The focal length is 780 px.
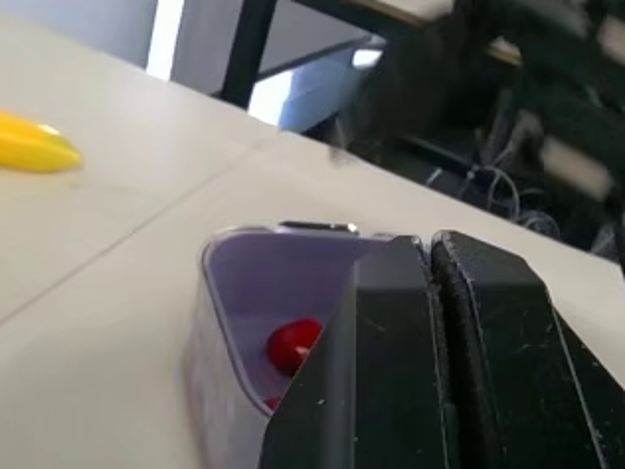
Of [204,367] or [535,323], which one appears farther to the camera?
[204,367]

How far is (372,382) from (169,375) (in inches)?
13.64

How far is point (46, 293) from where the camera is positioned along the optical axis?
0.43 m

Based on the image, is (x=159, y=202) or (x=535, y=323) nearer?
(x=535, y=323)

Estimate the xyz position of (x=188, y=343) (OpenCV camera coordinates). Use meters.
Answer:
(-0.065, 0.057, 0.423)

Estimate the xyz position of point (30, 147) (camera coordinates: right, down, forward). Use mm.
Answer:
(-188, -59, 527)

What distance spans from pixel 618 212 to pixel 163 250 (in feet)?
1.16

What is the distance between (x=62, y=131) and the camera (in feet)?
1.94

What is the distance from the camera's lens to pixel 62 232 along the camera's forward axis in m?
0.48

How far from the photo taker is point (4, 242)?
17.97 inches

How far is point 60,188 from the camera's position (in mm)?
523

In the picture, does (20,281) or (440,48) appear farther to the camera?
(20,281)

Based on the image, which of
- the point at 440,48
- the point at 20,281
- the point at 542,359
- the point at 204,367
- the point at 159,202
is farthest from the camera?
the point at 159,202

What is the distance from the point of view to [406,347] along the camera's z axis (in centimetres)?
6.9

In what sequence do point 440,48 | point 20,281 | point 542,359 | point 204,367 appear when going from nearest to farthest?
point 542,359, point 440,48, point 204,367, point 20,281

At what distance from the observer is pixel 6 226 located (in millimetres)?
470

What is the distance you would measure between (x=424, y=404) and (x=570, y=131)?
138 millimetres

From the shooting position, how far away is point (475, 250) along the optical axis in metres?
0.09

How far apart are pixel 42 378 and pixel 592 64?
0.976 ft

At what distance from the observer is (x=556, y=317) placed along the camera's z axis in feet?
0.24

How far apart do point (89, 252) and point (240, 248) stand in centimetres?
12.6

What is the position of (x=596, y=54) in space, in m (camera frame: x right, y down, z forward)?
(0.067, -0.043, 0.177)

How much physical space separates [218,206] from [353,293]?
1.606ft
